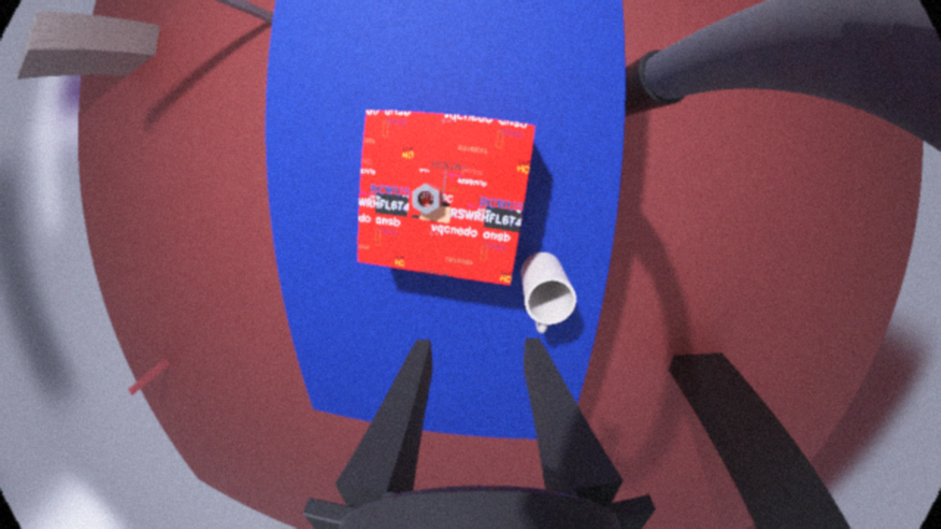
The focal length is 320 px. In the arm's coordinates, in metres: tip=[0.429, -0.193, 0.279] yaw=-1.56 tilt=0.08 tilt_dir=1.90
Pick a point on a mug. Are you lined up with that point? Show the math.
Mug: at (547, 294)
Going straight down, the gripper lands at: (493, 224)
Error right in the image ≈ 0.084 m
Error up in the image ≈ -0.125 m
Image right, in the arm's axes = (cos(yaw), sin(yaw)) = (cos(-1.56), sin(-1.56)) = (0.011, -1.000)
Image up, in the arm's axes = (-sin(yaw), cos(yaw)) = (1.000, 0.011)
Move = error right × image right + error up × image up = 0.084 × (0.011, -1.000) + (-0.125) × (1.000, 0.011) = (-0.124, -0.085) m
Target = tip + move = (0.429, -0.193) + (-0.124, -0.085) = (0.305, -0.278) m
Distance to move = √((-0.124)² + (-0.085)²) = 0.150 m
Lined up (within 0.02 m)? 0.150 ≥ 0.02, so no
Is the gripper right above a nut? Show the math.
Nut: at (421, 204)
Going straight down, the gripper lands at: (493, 224)
Error right in the image ≈ -0.087 m
Error up in the image ≈ 0.028 m
Image right, in the arm's axes = (cos(yaw), sin(yaw)) = (cos(-1.56), sin(-1.56)) = (0.011, -1.000)
Image up, in the arm's axes = (-sin(yaw), cos(yaw)) = (1.000, 0.011)
Move = error right × image right + error up × image up = -0.087 × (0.011, -1.000) + 0.028 × (1.000, 0.011) = (0.027, 0.087) m
Target = tip + move = (0.429, -0.193) + (0.027, 0.087) = (0.456, -0.106) m
Distance to move = √(0.027² + 0.087²) = 0.091 m
Lined up (within 0.02 m)? 0.091 ≥ 0.02, so no
